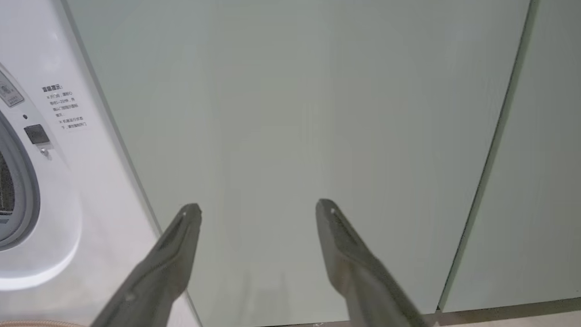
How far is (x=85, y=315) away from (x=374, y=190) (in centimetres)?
53.0

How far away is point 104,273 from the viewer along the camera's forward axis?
0.396 metres

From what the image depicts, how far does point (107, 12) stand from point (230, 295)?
409 mm

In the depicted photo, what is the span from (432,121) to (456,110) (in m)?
0.026

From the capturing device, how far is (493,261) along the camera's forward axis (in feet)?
1.460

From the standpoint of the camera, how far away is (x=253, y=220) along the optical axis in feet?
1.200

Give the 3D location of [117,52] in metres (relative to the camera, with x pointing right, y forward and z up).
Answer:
(-0.163, 0.250, 0.105)

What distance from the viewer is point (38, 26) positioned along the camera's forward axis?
0.231 metres

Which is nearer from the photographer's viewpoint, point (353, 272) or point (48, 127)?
point (353, 272)

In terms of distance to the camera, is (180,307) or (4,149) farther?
(180,307)

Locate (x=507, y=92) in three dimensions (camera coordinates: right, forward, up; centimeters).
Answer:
(22.5, 31.3, 7.4)

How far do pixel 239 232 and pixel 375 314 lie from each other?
0.323m

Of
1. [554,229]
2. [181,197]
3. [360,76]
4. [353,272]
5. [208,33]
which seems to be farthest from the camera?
[554,229]

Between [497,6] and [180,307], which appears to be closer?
[497,6]

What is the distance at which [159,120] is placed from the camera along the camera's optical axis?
28.6cm

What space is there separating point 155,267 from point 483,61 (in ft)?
1.110

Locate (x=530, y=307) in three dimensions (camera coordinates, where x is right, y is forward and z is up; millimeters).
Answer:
(485, 587, -291)

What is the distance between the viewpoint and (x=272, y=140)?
31.1 centimetres

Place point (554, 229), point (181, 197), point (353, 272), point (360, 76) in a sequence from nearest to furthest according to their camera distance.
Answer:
1. point (353, 272)
2. point (360, 76)
3. point (181, 197)
4. point (554, 229)

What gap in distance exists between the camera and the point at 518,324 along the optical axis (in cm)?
56.2

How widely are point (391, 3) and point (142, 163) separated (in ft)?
0.980

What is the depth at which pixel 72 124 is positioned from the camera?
27.8 centimetres

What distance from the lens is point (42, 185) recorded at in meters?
0.333
